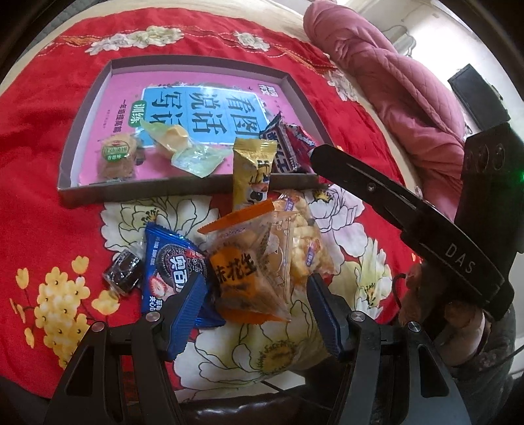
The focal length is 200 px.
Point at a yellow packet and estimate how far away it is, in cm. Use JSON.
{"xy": [251, 177], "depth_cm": 14.4}
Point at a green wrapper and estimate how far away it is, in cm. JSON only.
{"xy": [183, 147], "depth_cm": 15.4}
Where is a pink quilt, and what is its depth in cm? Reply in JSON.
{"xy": [403, 95], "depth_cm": 45.2}
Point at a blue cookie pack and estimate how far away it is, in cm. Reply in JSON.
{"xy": [170, 268], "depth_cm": 13.3}
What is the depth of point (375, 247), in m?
0.24
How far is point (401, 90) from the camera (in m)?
0.44
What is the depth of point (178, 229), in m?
0.16
